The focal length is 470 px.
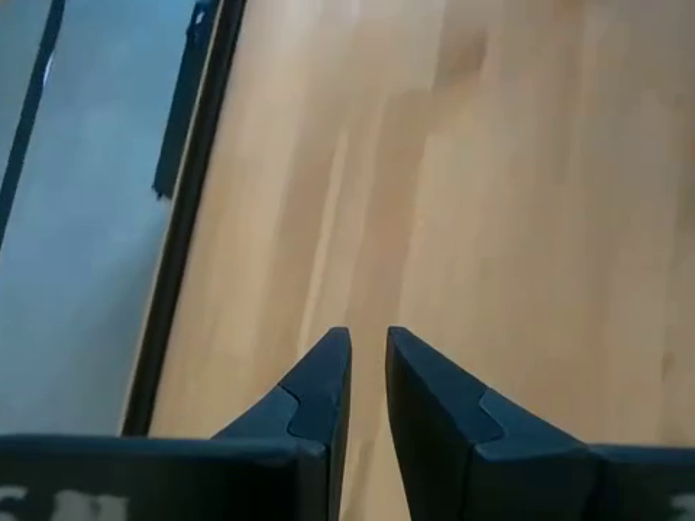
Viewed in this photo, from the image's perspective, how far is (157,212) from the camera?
1474mm

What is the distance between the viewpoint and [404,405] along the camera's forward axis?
87 millimetres

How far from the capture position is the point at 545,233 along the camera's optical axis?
1.511 ft

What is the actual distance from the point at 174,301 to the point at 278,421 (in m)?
0.483

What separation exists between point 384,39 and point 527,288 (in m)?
0.313

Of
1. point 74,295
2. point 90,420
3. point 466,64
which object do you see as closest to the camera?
point 466,64

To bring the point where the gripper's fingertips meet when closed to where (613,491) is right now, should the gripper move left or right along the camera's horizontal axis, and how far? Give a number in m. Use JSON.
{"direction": "right", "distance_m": 0.016}

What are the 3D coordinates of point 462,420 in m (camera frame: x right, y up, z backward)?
(0.016, -0.022, -0.064)

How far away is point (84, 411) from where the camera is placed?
1375 millimetres

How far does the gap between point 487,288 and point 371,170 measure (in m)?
0.171

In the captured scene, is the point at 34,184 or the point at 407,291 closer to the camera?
the point at 407,291

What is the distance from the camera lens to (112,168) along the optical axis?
5.055 ft

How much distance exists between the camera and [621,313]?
1.429 ft

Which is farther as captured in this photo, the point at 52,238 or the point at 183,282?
the point at 52,238

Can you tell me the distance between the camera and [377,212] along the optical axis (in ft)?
1.618

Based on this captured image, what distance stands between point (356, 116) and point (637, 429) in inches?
15.83

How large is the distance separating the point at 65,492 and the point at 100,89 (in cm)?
191.4

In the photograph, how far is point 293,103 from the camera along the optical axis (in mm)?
534

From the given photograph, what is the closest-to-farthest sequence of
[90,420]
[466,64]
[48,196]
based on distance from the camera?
[466,64], [90,420], [48,196]

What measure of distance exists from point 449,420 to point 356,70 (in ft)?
1.703

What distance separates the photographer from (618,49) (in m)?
0.482

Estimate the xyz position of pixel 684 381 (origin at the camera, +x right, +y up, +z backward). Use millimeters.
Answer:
(290, -105, -417)

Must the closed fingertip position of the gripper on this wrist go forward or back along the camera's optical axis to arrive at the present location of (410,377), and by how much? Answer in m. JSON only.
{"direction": "back", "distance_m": 0.028}

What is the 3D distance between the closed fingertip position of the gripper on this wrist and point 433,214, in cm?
38.8

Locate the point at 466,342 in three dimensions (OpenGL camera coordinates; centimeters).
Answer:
(11.3, -7.8, -45.3)

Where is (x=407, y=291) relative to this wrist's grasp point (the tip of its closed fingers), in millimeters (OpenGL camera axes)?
(55, -11, -362)

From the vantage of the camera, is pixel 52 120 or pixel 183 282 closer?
pixel 183 282
